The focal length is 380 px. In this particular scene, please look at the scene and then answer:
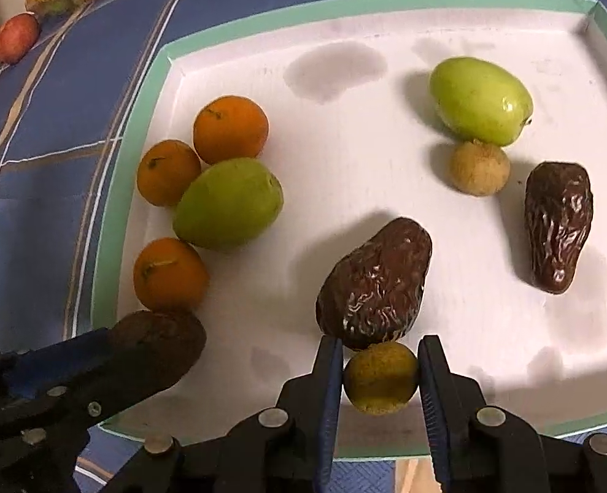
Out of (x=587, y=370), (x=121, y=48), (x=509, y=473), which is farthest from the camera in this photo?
(x=121, y=48)

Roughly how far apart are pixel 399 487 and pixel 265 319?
93 mm

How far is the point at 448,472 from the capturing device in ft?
0.209

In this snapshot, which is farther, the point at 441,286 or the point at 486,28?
the point at 486,28

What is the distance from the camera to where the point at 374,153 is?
6.98 inches

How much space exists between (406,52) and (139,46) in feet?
0.759

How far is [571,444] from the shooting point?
6.1 cm

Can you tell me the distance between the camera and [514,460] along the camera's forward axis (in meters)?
0.056

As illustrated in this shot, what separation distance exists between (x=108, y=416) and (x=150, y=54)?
0.271 m

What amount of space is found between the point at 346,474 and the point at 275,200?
0.392ft

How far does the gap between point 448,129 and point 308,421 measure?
0.499 ft

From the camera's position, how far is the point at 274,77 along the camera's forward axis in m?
0.213

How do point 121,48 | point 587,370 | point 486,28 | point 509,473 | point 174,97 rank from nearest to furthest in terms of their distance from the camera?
point 509,473
point 587,370
point 486,28
point 174,97
point 121,48

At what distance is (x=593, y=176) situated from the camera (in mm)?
142

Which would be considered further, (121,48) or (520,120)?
(121,48)

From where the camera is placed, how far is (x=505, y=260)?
0.472 feet

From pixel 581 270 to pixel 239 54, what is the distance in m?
0.234

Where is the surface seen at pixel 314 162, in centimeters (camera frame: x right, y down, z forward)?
(0.5, -4.2, 18.5)

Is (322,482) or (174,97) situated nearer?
(322,482)

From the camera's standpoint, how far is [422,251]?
0.136 meters

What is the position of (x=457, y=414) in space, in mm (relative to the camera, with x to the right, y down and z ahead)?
(35, 40, 76)

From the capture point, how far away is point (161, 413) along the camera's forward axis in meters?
0.166

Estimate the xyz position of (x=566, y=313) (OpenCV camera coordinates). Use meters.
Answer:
(0.110, 0.029, 0.129)
